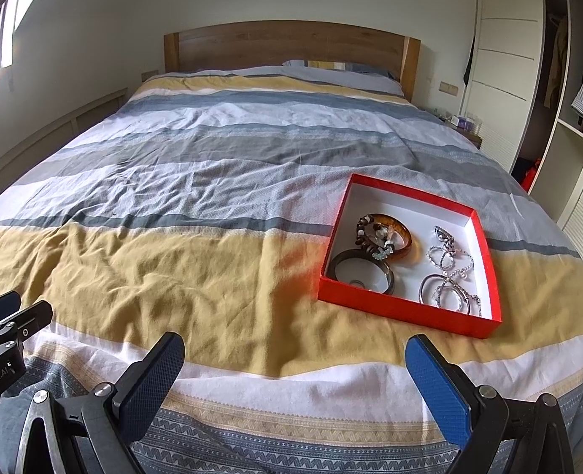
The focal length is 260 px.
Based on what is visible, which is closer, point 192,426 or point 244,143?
point 192,426

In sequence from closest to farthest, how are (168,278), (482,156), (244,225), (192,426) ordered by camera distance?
(192,426), (168,278), (244,225), (482,156)

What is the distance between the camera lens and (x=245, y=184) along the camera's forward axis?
0.414 m

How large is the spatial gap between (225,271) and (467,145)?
89.4 centimetres

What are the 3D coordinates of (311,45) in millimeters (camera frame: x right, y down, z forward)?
(128, -1337, 1452)

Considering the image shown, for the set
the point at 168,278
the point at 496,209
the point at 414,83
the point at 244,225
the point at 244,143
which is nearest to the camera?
the point at 168,278

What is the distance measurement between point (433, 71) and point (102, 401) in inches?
89.80

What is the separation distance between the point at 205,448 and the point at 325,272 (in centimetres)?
19.9

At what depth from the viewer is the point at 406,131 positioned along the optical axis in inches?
28.92

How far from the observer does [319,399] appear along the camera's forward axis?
0.513 feet

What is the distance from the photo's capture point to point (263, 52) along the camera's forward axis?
4.908ft

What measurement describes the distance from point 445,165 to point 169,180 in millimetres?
601

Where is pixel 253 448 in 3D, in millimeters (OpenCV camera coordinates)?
(-26, 141, 132)

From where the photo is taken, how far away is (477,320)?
0.656 feet

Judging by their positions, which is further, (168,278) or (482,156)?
(482,156)

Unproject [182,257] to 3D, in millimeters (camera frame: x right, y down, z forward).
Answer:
(-125, 22, 279)

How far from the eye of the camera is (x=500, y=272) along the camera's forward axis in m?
0.277

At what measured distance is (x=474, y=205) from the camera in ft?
1.310

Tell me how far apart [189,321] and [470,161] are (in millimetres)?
765

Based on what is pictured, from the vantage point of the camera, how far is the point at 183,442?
12.2 centimetres

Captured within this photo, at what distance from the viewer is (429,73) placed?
1510mm

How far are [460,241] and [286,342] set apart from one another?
29.5 centimetres

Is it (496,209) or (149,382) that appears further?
(496,209)
